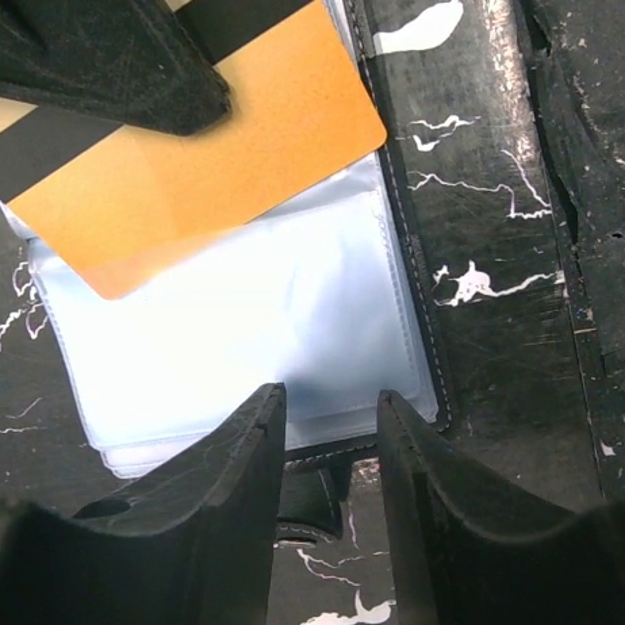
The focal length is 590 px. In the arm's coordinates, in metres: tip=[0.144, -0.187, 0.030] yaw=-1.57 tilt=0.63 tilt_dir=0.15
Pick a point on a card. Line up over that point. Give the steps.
Card: pixel (130, 195)
Where the gripper would land: (330, 391)
Gap right in the image ≈ -0.047 m
Gap up in the image ≈ 0.051 m
Image right, in the arm's axes = (cos(yaw), sin(yaw)) = (cos(-1.57), sin(-1.57)) = (0.001, -1.000)
Image up, in the arm's axes = (-sin(yaw), cos(yaw)) = (1.000, 0.001)
Move = gap right × image right + gap up × image up = -0.047 × (0.001, -1.000) + 0.051 × (1.000, 0.001) = (0.051, 0.047) m
New position = tip + move = (0.144, -0.187) + (0.051, 0.047) = (0.195, -0.140) m
Length of the move = √(0.051² + 0.047²) = 0.069 m
Already lined up (within 0.02 m)? 0.069 ≥ 0.02, so no
